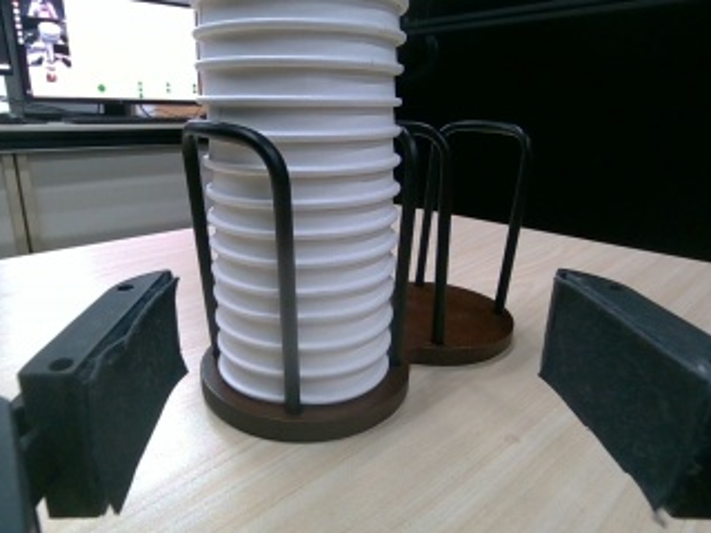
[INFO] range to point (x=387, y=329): 235mm
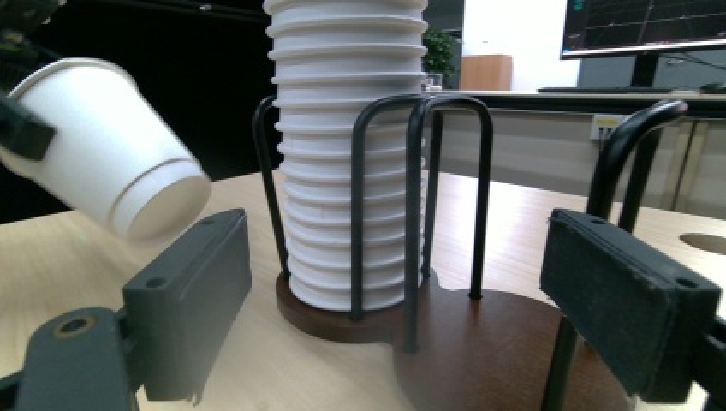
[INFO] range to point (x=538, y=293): 251mm
